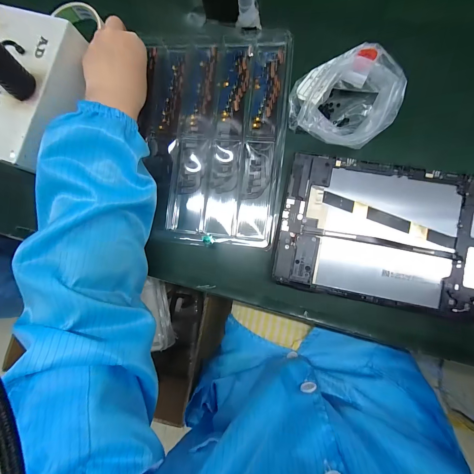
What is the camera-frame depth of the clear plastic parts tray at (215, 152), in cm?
33.1
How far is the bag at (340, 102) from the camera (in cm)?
29.6
